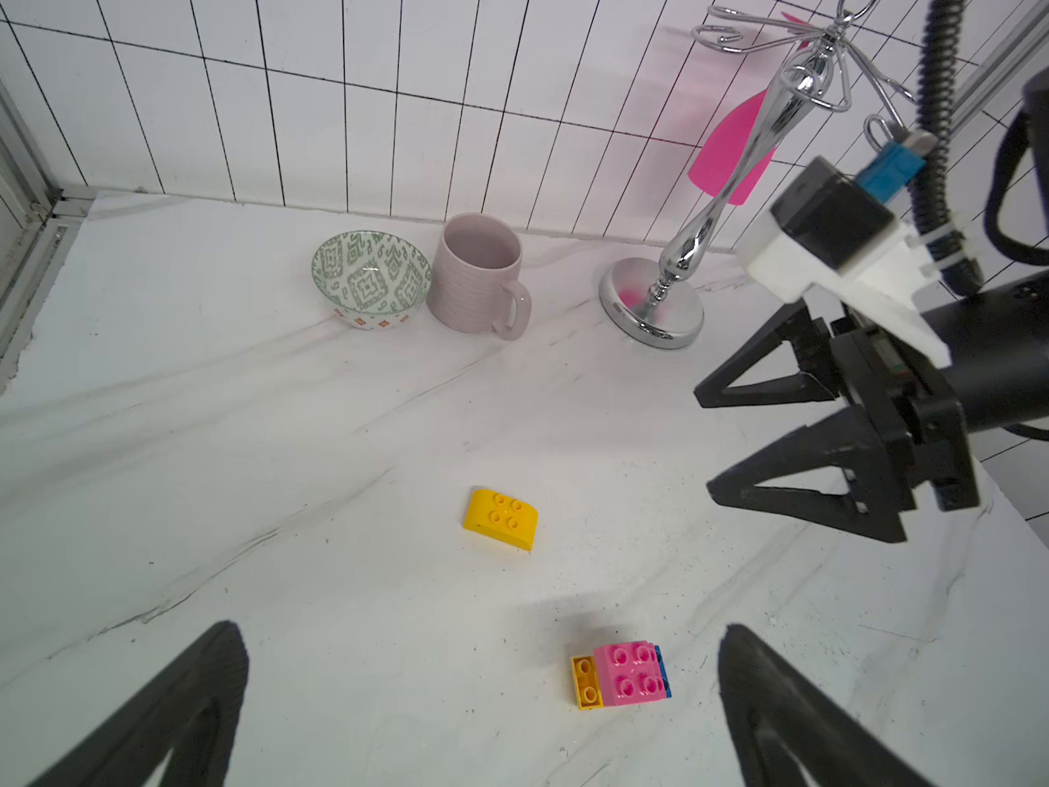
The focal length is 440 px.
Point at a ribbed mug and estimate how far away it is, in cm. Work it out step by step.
Pixel: (477, 274)
Edges: (433, 266), (517, 281)
Apparent size = √((517 - 433)² + (281 - 266)²) = 85 px
Real size ≈ 9.0 cm
Distance from the camera = focal length · real size / apparent size = 440 · 9.0 / 85 = 46.6 cm
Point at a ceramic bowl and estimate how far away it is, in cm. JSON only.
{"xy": [372, 279], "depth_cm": 48.9}
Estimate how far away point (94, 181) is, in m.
0.511
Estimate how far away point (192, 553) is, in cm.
32.3
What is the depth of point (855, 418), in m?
0.198
